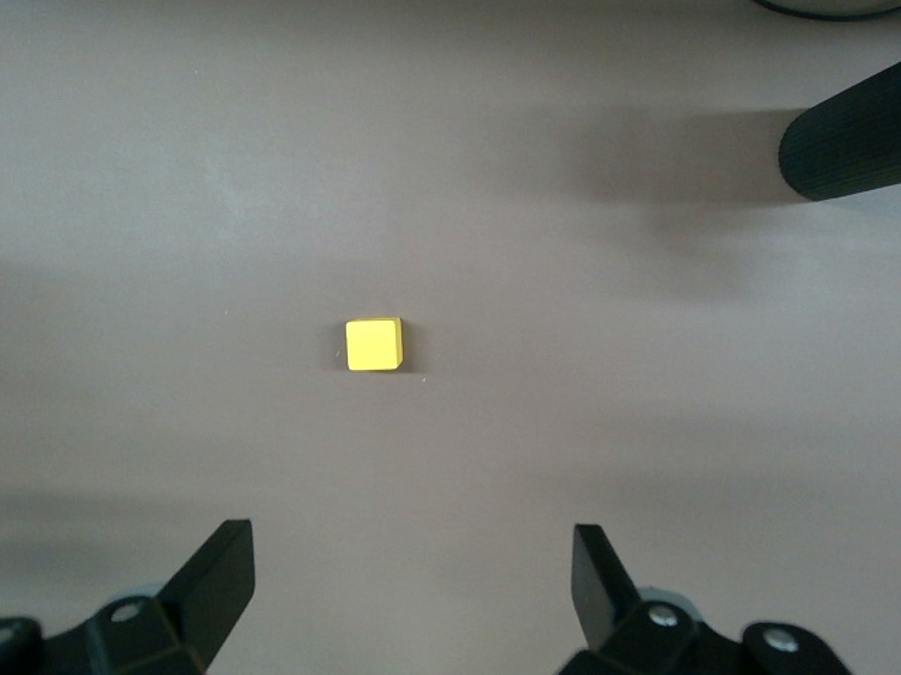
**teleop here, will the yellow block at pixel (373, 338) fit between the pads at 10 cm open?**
Yes.

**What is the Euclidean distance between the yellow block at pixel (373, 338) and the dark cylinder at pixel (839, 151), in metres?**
~0.441 m.

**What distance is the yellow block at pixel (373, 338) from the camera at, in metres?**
~0.543 m.

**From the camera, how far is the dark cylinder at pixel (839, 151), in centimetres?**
~45.0 cm.

